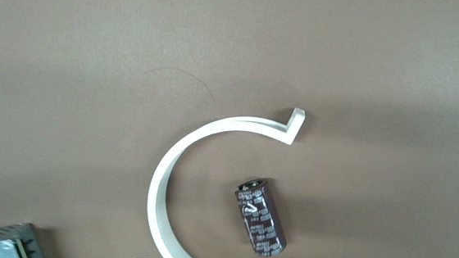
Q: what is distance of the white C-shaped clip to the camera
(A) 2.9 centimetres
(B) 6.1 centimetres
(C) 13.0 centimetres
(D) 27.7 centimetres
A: D
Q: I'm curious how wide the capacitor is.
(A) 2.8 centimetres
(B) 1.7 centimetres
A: A
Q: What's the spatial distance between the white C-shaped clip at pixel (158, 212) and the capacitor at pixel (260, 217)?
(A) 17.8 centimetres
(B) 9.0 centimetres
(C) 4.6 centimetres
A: B
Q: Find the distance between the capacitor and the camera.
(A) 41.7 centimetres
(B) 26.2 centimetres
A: B
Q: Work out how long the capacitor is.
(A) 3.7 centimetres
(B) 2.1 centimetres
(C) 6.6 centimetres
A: C
